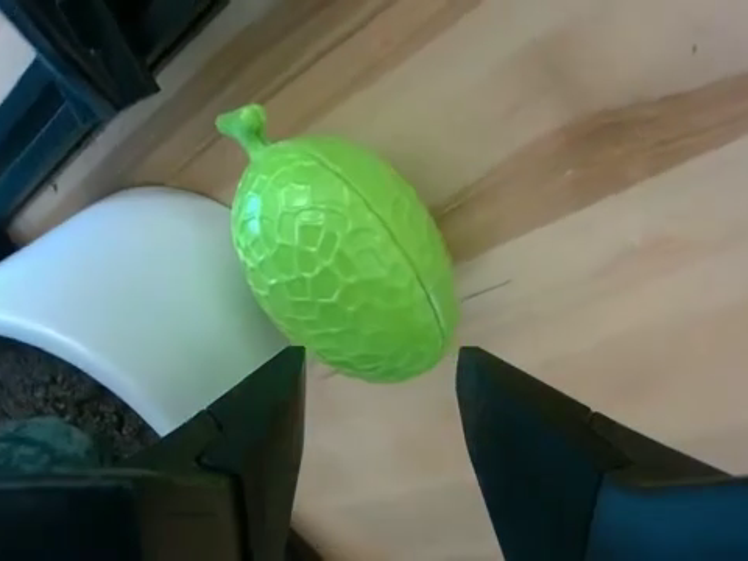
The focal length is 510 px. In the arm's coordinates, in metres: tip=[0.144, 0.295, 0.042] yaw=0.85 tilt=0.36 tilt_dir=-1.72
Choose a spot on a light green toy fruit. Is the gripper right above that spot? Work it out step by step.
Light green toy fruit: at (343, 254)
Spot straight below the gripper: (401, 347)
Error right in the image ≈ -0.013 m
Error up in the image ≈ 0.021 m
Image right, in the arm's axes = (cos(yaw), sin(yaw)) = (cos(0.85), sin(0.85)) = (0.660, 0.751)
Image up, in the arm's axes = (-sin(yaw), cos(yaw)) = (-0.751, 0.660)
Move = error right × image right + error up × image up = -0.013 × (0.660, 0.751) + 0.021 × (-0.751, 0.660) = (-0.024, 0.004) m
Target = tip + move = (0.144, 0.295) + (-0.024, 0.004) = (0.120, 0.299) m
Distance to move = √((-0.024)² + 0.004²) = 0.024 m
Lined up (within 0.02 m)? 0.024 ≥ 0.02, so no
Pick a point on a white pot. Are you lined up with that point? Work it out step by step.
White pot: at (120, 293)
Spot straight below the gripper: (401, 347)
Error right in the image ≈ -0.066 m
Error up in the image ≈ 0.010 m
Image right, in the arm's axes = (cos(yaw), sin(yaw)) = (cos(0.85), sin(0.85)) = (0.660, 0.751)
Image up, in the arm's axes = (-sin(yaw), cos(yaw)) = (-0.751, 0.660)
Move = error right × image right + error up × image up = -0.066 × (0.660, 0.751) + 0.010 × (-0.751, 0.660) = (-0.051, -0.043) m
Target = tip + move = (0.144, 0.295) + (-0.051, -0.043) = (0.093, 0.252) m
Distance to move = √((-0.051)² + (-0.043)²) = 0.067 m
Lined up (within 0.02 m)? 0.067 ≥ 0.02, so no
